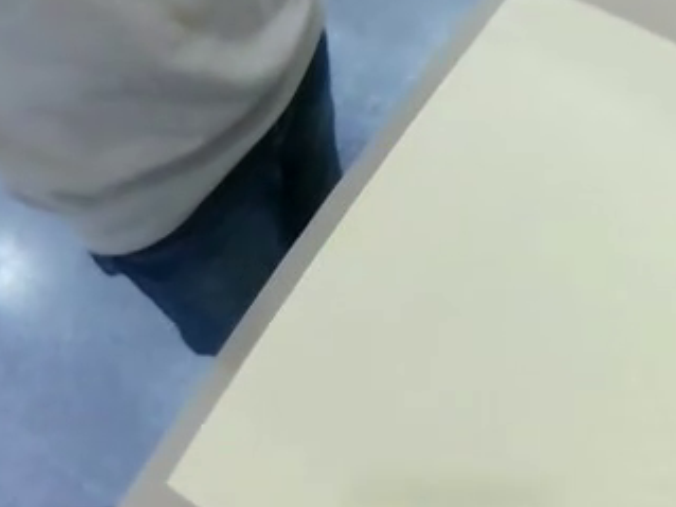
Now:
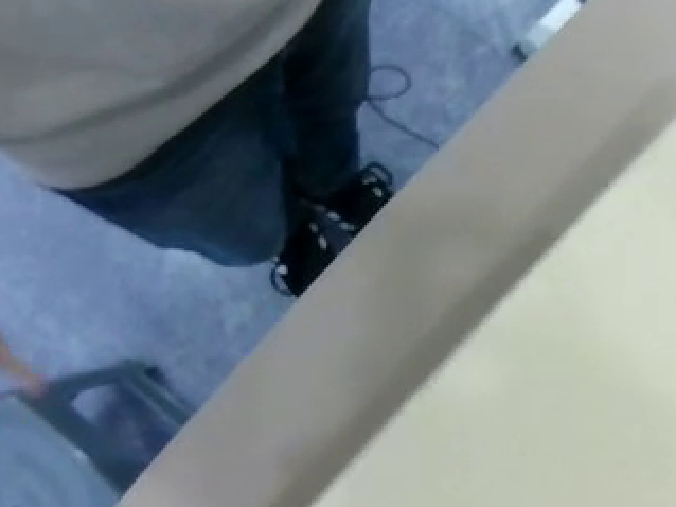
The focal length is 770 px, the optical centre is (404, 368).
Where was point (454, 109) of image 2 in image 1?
hidden
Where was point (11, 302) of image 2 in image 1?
[55, 475]
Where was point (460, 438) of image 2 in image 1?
[382, 221]
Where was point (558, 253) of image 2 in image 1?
[420, 116]
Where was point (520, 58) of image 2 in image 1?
hidden
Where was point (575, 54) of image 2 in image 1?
[445, 69]
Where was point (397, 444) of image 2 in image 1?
[345, 232]
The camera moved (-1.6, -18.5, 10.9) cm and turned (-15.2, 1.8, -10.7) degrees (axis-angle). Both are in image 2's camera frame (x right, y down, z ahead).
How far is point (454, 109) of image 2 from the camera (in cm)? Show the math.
In image 1: hidden, so can't triangulate
Depth ≈ 125.9 cm
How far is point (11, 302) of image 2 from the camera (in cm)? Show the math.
In image 1: (55, 475)
Lens distortion: too large to triangulate
Depth ≈ 134.1 cm
